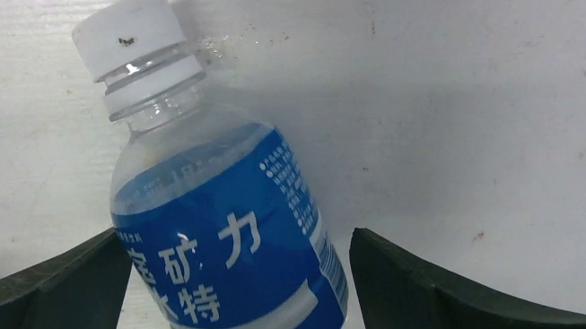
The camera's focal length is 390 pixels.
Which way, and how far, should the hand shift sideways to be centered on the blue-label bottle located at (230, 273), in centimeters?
left by 0.2
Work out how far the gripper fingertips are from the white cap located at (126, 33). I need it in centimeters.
7.9
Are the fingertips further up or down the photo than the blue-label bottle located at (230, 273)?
up
